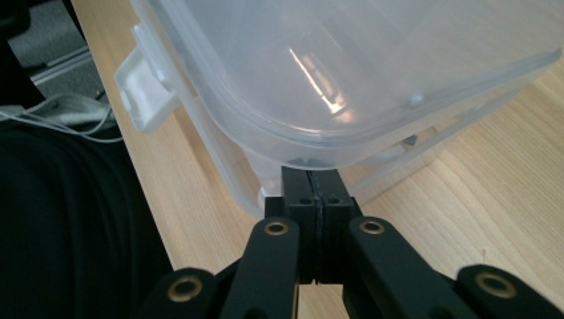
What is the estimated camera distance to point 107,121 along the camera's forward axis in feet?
1.292

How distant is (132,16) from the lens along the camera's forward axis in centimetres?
36.7

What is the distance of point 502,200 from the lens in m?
0.235

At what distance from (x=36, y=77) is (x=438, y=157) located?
152.3cm

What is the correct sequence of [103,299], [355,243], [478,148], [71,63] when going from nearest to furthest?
[355,243], [103,299], [478,148], [71,63]

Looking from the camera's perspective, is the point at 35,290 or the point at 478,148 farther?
the point at 478,148

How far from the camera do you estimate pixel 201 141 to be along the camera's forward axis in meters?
0.285

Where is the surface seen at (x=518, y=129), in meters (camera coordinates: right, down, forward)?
(0.212, -0.027, 0.257)

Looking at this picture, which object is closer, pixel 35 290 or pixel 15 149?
pixel 35 290

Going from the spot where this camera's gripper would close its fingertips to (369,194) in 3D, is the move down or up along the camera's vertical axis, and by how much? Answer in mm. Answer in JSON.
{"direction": "down", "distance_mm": 23}

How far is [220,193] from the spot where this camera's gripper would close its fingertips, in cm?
16.3

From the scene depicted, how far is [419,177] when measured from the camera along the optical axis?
249mm

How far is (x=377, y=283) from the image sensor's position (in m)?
0.054

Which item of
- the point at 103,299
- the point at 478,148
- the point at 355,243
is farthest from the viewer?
the point at 478,148

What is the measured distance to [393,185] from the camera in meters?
0.248

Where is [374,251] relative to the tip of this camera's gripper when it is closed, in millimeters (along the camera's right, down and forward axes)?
(11, 13, -52)

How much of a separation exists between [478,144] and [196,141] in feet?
0.855

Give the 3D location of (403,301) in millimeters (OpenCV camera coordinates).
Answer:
(20, 23, 47)

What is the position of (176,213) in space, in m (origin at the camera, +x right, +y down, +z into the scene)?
(-0.094, 0.048, 0.258)

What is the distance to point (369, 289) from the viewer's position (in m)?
0.058

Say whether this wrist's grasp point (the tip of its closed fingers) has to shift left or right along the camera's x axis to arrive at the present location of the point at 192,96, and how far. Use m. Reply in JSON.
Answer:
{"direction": "left", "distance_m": 0.066}

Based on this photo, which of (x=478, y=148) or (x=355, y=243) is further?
(x=478, y=148)

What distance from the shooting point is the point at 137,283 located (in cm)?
25.0

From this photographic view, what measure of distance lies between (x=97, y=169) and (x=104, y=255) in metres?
0.097

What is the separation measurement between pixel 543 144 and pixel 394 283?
0.289 meters

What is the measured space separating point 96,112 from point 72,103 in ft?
0.107

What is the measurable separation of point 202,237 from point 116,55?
25.1 cm
